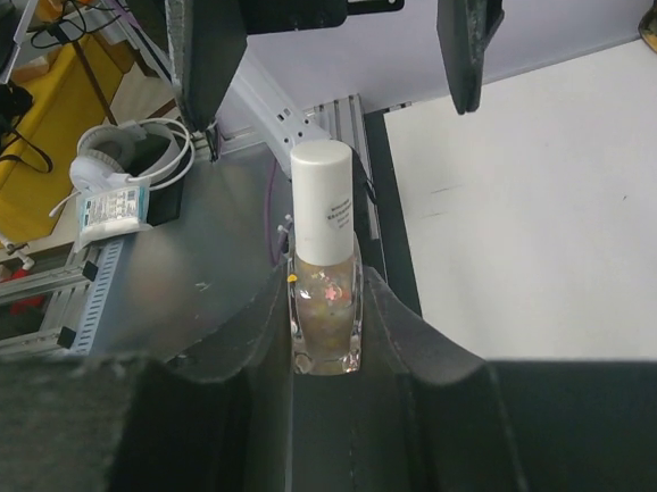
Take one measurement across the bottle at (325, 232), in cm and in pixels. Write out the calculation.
True size ≈ 6.5 cm
Endpoints: (325, 140), (325, 375)
Apparent size = 375 − 140 = 235 px
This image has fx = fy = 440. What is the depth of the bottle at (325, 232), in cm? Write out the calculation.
Distance = focal length × true size / apparent size = 440 × 6.5 / 235 = 12.2 cm
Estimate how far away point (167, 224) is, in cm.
78.9
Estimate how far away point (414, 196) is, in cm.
65.2
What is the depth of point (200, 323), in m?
0.633
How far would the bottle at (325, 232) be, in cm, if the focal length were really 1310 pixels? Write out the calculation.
Distance = focal length × true size / apparent size = 1310 × 6.5 / 235 = 36.2 cm
